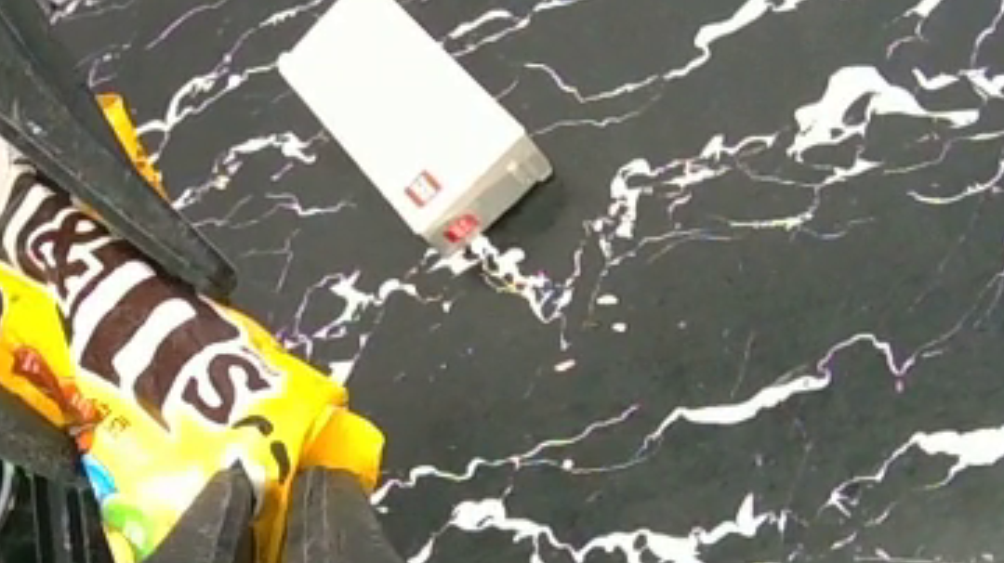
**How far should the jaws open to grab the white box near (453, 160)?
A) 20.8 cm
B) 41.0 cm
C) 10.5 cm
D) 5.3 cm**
D

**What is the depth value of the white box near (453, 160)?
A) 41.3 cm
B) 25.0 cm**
A

